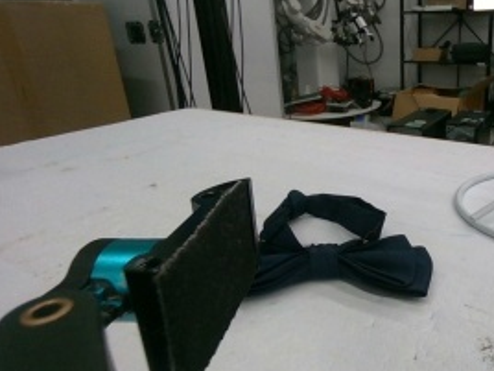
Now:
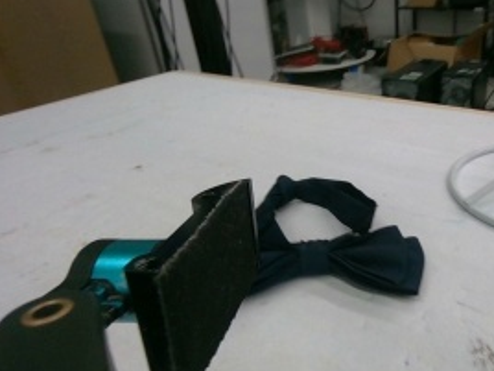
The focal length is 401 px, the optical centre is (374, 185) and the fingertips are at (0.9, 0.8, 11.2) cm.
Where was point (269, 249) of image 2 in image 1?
[279, 251]
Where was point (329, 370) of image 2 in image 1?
[337, 362]
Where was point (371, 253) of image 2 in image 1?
[380, 257]
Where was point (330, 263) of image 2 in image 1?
[340, 264]
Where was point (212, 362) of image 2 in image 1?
[212, 362]
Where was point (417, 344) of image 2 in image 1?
[426, 341]
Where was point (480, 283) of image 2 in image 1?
[487, 288]
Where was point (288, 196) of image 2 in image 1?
[298, 210]
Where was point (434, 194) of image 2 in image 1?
[440, 212]
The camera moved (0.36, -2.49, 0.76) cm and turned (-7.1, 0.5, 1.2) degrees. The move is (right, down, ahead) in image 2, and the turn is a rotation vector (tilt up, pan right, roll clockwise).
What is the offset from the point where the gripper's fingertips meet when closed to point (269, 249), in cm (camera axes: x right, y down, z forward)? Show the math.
Same point in image 1: (279, 251)
Lens distortion: small
With the camera's turn undone = (279, 251) rotated by (7.1, -0.5, -1.2) degrees = (277, 203)
Parallax in y = 203 - 249 = -46 px
Pixels from centre = 203 - 185 = 18 px
Depth = (focal length * move down - pixels from centre * move ahead) / parallax = (401 * (-2.49) - 18 * 0.76) / (-46) = (-998.49 - 13.68) / (-46) = -1012.17 / (-46) = 22.0 cm
Right of the camera = (x - centre x) * depth / focal length = (269 - 374) * 22.0 / 401 = -5.8 cm
Down from the camera = (y - centre y) * depth / focal length = (249 - 185) * 22.0 / 401 = 3.5 cm
Offset = (right, down, depth) - fingertips = (-5.8, 3.5, 22.0) - (0.9, 0.8, 11.2) = (-6.7, 2.7, 10.8) cm
Between the fingers? no
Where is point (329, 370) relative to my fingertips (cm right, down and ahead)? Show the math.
Same point in image 1: (337, 362)
Lens distortion: small
With the camera's turn undone = (337, 362) rotated by (7.1, -0.5, -1.2) degrees = (338, 306)
Parallax in y = 306 - 370 = -64 px
Pixels from centre = 306 - 185 = 121 px
Depth = (focal length * move down - pixels from centre * move ahead) / parallax = (401 * (-2.49) - 121 * 0.76) / (-64) = (-998.49 - 91.96) / (-64) = -1090.45 / (-64) = 17.0 cm
Right of the camera = (x - centre x) * depth / focal length = (329 - 374) * 17.0 / 401 = -1.9 cm
Down from the camera = (y - centre y) * depth / focal length = (370 - 185) * 17.0 / 401 = 7.8 cm
Offset = (right, down, depth) - fingertips = (-1.9, 7.8, 17.0) - (0.9, 0.8, 11.2) = (-2.8, 7.0, 5.8) cm
Between the fingers? no
